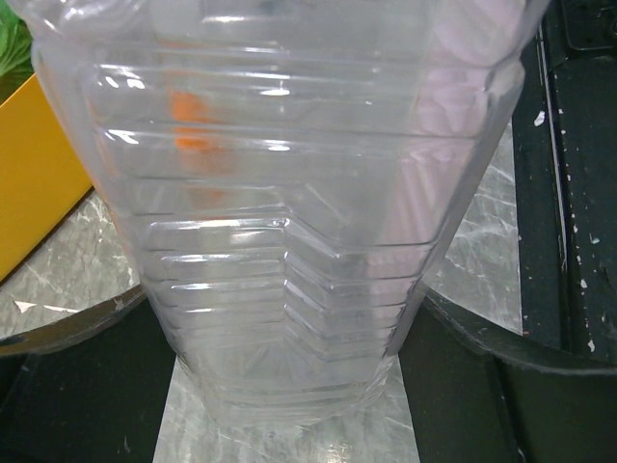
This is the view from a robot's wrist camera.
Which is at less depth: the spot at <338, 311> or the spot at <38, 259>? Return JSON.
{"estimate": "spot at <338, 311>"}
Could you work out the distance between the spot at <338, 311> and the spot at <209, 260>, in centimetres? Return JSON.
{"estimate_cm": 3.6}
distance from camera to the spot at <497, 212>, in centimetres? Return JSON.
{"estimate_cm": 27.3}
So how far away from us is the spot at <222, 178> in this picture, in centimetres? Return JSON.
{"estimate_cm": 7.2}
